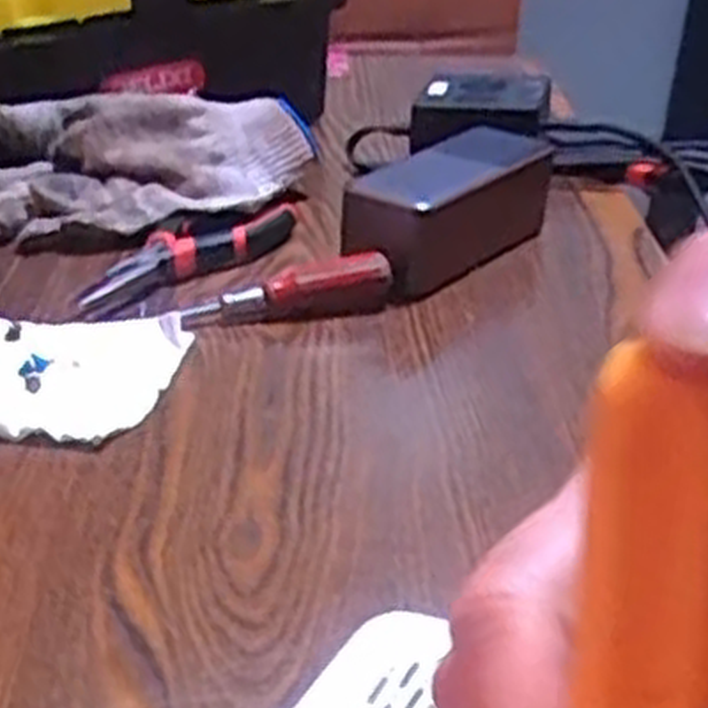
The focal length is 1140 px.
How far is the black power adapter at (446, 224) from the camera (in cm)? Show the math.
Edge pixels: (341, 253), (553, 154)
Physical span across the view ≈ 12.3 cm
Span in pixels = √((553 − 341)² + (253 − 154)²) = 234 px
Distance from the camera = focal length × physical span / span in pixels = 1140 × 12.3 / 234 = 59.9 cm
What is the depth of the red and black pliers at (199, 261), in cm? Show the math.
Edge pixels: (80, 295), (295, 214)
Physical span across the view ≈ 12.1 cm
Span in pixels = √((295 − 80)² + (295 − 214)²) = 230 px
Distance from the camera = focal length × physical span / span in pixels = 1140 × 12.1 / 230 = 60.0 cm
